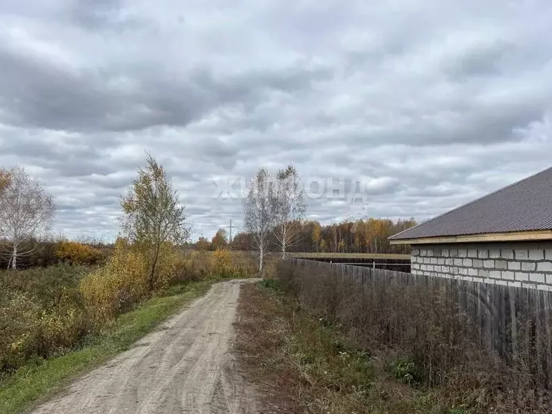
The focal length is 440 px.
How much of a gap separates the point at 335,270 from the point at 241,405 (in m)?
7.59

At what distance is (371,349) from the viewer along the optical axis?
8.73m

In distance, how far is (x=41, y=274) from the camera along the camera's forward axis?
1090 inches

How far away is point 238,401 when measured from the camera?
5.78m

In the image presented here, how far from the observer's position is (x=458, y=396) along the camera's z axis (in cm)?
546

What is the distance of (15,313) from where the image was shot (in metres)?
11.3

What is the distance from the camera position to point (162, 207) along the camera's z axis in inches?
820

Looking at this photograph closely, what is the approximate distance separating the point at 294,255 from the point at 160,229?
20.8 metres

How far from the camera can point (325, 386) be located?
6.31 metres

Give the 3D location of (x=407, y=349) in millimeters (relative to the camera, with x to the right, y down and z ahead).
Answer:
(2272, 2459, 7568)

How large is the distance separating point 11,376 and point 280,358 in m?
5.04

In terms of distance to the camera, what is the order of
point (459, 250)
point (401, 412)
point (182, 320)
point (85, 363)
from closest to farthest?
point (401, 412) < point (85, 363) < point (459, 250) < point (182, 320)

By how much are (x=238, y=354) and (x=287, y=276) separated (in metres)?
13.3

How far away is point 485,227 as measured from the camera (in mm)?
8419

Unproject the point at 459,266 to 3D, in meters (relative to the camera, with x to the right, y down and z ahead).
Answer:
(4.08, 1.32, 9.75)

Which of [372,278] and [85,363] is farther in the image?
[372,278]

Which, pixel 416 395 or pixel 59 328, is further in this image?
pixel 59 328

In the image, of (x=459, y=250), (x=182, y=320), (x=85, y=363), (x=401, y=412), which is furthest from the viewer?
(x=182, y=320)

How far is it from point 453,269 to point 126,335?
7.69 meters

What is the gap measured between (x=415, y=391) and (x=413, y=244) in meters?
6.08

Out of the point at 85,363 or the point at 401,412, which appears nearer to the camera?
the point at 401,412

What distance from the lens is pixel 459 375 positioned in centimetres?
584

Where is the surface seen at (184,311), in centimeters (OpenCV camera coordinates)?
(-292, 335, 1433)
